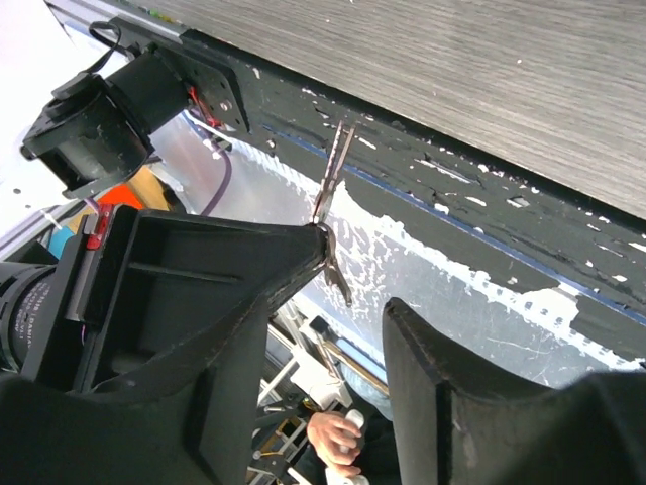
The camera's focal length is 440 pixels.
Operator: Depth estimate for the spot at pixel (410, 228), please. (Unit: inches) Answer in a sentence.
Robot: It's about 13.6 inches away.
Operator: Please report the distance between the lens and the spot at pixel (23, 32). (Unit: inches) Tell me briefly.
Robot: Somewhere near 23.3 inches.
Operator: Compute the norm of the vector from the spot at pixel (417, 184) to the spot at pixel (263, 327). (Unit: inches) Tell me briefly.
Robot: Close to 8.0 inches.
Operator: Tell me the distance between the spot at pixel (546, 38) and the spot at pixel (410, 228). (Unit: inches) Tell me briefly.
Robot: Looks like 7.4 inches.
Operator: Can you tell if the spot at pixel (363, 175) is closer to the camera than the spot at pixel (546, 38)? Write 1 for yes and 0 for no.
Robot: 0
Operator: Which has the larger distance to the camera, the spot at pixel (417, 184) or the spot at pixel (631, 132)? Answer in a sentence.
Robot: I'd go with the spot at pixel (417, 184).
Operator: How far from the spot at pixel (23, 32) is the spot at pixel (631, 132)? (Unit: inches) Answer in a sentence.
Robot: It's about 28.1 inches.
